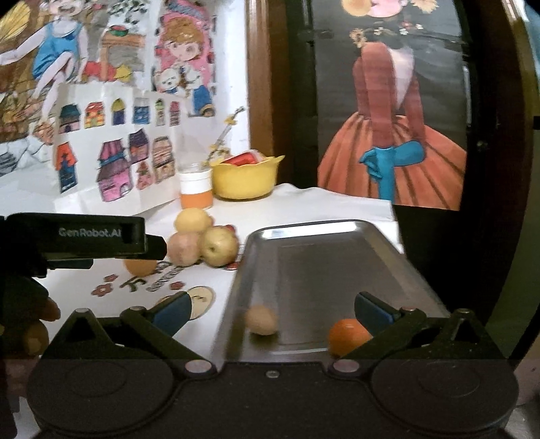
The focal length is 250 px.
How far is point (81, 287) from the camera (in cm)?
26.7
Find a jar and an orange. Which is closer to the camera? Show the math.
Jar: pixel (195, 177), depth ≈ 54.6 cm
Orange: pixel (347, 334), depth ≈ 16.9 cm
Comparison: 16.9 < 54.6
Closer: orange
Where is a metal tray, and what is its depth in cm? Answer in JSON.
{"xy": [308, 272], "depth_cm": 30.9}
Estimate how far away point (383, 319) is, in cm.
9.3
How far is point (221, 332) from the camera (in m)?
0.203
